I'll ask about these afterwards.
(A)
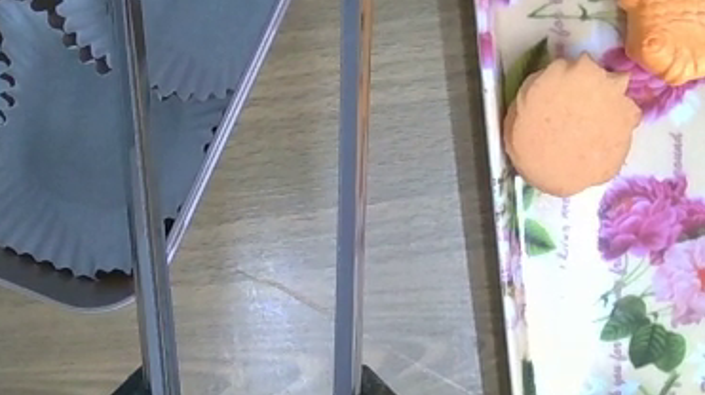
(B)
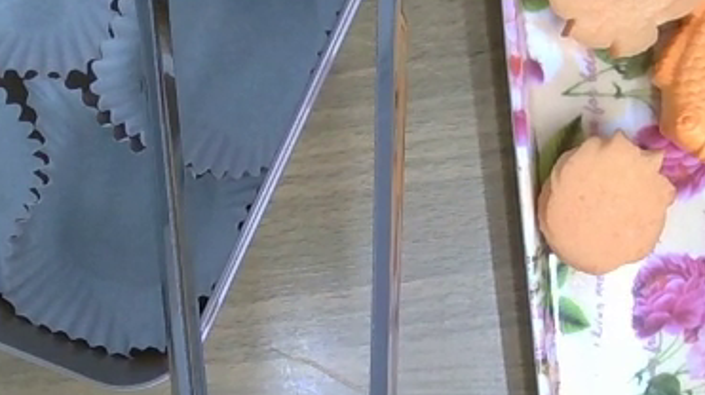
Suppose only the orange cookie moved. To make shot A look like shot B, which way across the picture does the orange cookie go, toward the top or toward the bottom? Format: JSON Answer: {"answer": "toward the bottom"}
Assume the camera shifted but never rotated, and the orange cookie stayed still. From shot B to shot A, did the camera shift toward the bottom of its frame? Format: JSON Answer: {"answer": "yes"}
